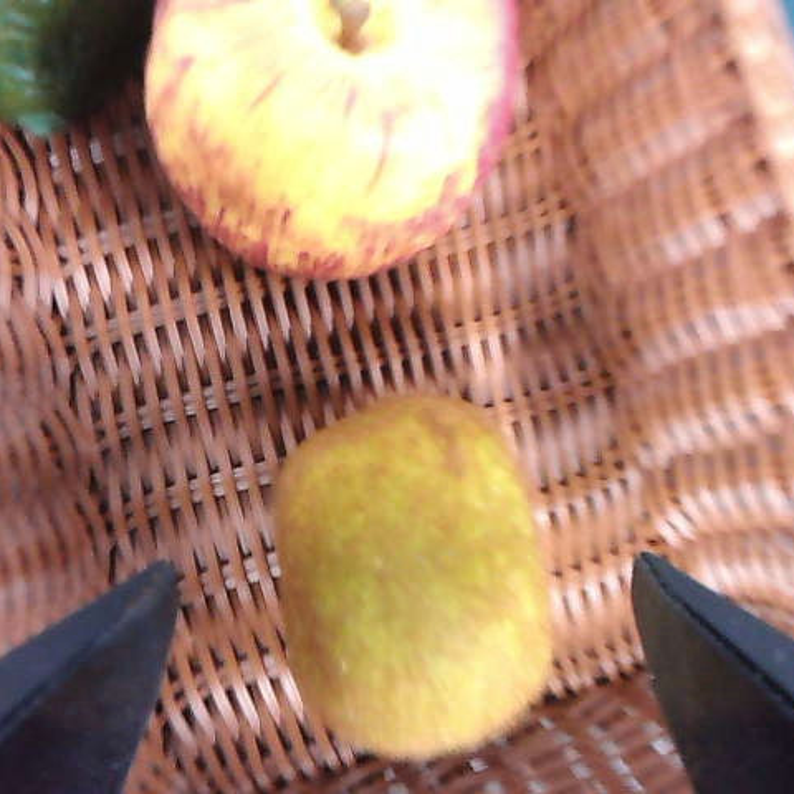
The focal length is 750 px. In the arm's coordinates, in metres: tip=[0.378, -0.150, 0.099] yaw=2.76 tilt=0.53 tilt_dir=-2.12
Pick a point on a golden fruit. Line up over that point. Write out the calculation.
Golden fruit: pixel (412, 571)
Going straight down, the gripper lands at: (405, 571)
Error right in the picture ≈ 0.002 m
Error up in the picture ≈ 0.000 m
Picture right, in the arm's axes = (cos(yaw), sin(yaw)) = (cos(2.76), sin(2.76)) = (-0.928, 0.372)
Picture up, in the arm's axes = (-sin(yaw), cos(yaw)) = (-0.372, -0.928)
Move = error right × picture right + error up × picture up = 0.002 × (-0.928, 0.372) + 0.000 × (-0.372, -0.928) = (-0.002, 0.001) m
Target = tip + move = (0.378, -0.150) + (-0.002, 0.001) = (0.376, -0.149) m
Length of the move = √((-0.002)² + 0.001²) = 0.002 m
Lined up already (within 0.02 m)? 0.002 < 0.02, so yes
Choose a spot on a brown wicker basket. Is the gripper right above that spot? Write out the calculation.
Brown wicker basket: pixel (695, 331)
Going straight down, the gripper lands at: (405, 571)
Error right in the picture ≈ 0.068 m
Error up in the picture ≈ 0.051 m
Picture right, in the arm's axes = (cos(yaw), sin(yaw)) = (cos(2.76), sin(2.76)) = (-0.928, 0.372)
Picture up, in the arm's axes = (-sin(yaw), cos(yaw)) = (-0.372, -0.928)
Move = error right × picture right + error up × picture up = 0.068 × (-0.928, 0.372) + 0.051 × (-0.372, -0.928) = (-0.082, -0.022) m
Target = tip + move = (0.378, -0.150) + (-0.082, -0.022) = (0.296, -0.172) m
Length of the move = √((-0.082)² + (-0.022)²) = 0.085 m
Lined up (within 0.02 m)? 0.085 ≥ 0.02, so no
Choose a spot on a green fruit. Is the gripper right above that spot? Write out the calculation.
Green fruit: pixel (14, 60)
Going straight down, the gripper lands at: (405, 571)
Error right in the picture ≈ -0.075 m
Error up in the picture ≈ 0.099 m
Picture right, in the arm's axes = (cos(yaw), sin(yaw)) = (cos(2.76), sin(2.76)) = (-0.928, 0.372)
Picture up, in the arm's axes = (-sin(yaw), cos(yaw)) = (-0.372, -0.928)
Move = error right × picture right + error up × picture up = -0.075 × (-0.928, 0.372) + 0.099 × (-0.372, -0.928) = (0.033, -0.120) m
Target = tip + move = (0.378, -0.150) + (0.033, -0.120) = (0.411, -0.270) m
Length of the move = √(0.033² + (-0.120)²) = 0.124 m
Lined up (within 0.02 m)? 0.124 ≥ 0.02, so no
